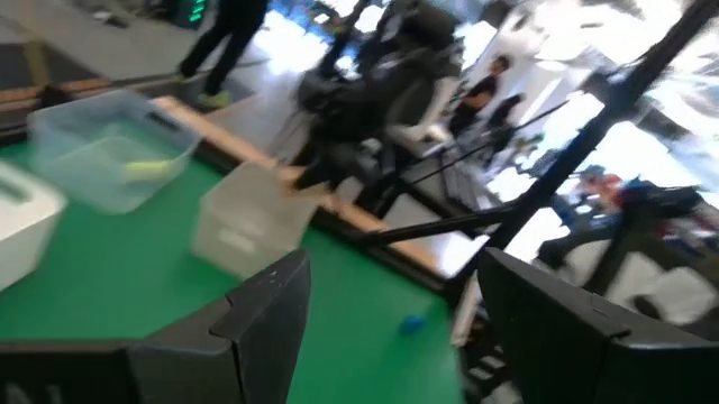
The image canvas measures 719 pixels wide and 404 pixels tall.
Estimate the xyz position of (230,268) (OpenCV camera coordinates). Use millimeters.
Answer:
(-176, 85, 487)

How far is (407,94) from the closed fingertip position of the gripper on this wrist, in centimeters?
31.8

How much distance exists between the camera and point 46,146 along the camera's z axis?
16.78 inches

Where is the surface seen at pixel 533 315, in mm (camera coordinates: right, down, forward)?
(37, 24, 78)

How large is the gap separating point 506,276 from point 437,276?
713mm

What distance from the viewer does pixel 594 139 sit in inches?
23.17

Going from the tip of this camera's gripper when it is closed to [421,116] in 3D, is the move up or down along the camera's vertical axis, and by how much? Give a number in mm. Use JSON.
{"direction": "up", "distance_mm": 118}

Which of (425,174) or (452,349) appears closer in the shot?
(452,349)

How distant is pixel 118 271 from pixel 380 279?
1.369 ft

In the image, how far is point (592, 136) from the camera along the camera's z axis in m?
0.588

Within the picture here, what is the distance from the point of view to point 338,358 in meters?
0.481

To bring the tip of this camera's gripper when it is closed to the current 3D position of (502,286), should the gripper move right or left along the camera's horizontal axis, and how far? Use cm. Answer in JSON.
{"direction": "right", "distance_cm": 2.5}

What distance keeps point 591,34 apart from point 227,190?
4325 mm

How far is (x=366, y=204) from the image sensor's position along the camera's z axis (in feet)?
3.209

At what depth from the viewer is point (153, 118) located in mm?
602

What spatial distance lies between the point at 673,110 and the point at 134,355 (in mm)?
4845

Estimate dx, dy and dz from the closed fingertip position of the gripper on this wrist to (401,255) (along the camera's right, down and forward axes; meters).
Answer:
(0.072, 0.086, 0.656)

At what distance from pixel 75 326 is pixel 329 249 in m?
0.395

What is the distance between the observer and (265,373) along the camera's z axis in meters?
0.071

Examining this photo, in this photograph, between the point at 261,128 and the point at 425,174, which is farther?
the point at 261,128

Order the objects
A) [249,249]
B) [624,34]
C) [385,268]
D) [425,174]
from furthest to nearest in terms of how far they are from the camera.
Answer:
[624,34]
[425,174]
[385,268]
[249,249]

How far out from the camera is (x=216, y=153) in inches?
27.17

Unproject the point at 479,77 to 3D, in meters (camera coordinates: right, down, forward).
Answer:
(1.270, -1.389, 3.945)

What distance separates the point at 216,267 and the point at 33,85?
2100 millimetres

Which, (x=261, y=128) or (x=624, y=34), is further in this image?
(x=624, y=34)

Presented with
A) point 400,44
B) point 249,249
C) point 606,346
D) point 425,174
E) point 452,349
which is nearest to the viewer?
point 606,346

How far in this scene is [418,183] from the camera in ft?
3.479
